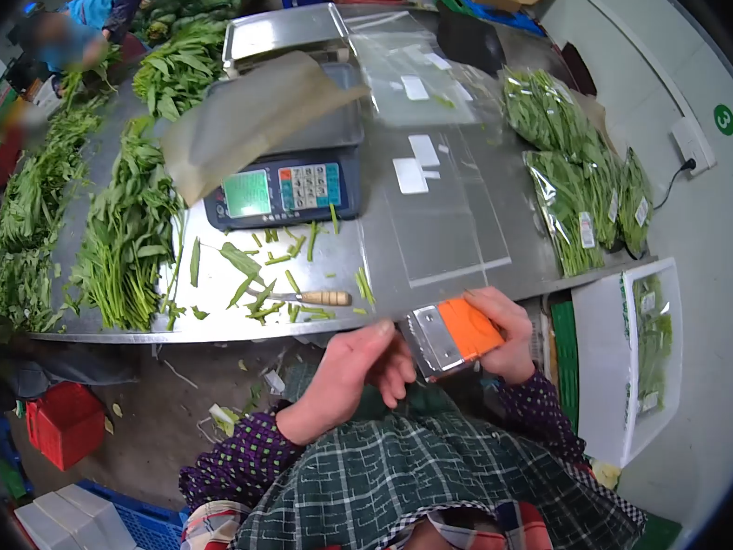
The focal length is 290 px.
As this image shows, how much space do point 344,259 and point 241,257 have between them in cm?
20.8

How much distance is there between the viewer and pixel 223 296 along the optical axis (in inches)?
20.50

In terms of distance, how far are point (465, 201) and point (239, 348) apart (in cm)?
120.0

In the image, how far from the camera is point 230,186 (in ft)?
1.612

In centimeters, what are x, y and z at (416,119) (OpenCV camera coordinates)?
(13.0, -39.3, 64.1)

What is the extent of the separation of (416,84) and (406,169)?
30.1 cm

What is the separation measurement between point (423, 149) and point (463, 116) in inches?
7.49

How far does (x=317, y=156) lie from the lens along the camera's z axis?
0.483 m

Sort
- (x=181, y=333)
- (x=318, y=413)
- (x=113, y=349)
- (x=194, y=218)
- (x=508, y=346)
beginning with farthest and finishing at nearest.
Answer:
1. (x=113, y=349)
2. (x=194, y=218)
3. (x=181, y=333)
4. (x=508, y=346)
5. (x=318, y=413)

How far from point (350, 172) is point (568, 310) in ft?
2.580

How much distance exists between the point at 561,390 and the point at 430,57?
4.023ft

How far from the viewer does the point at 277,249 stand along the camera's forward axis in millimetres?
550

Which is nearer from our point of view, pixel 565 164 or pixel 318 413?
pixel 318 413

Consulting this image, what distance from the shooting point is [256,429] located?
0.243 meters

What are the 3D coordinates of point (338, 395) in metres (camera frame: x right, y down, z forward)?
(-0.022, 0.101, 0.224)

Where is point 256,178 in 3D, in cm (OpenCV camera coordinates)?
(-20.9, -18.3, 49.6)

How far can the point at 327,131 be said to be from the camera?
0.459m

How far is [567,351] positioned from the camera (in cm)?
76.1

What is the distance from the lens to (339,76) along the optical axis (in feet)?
1.614

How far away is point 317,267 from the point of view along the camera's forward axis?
1.809 feet

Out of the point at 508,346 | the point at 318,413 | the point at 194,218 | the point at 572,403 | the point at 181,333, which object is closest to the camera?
the point at 318,413

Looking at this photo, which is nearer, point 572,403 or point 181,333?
point 181,333
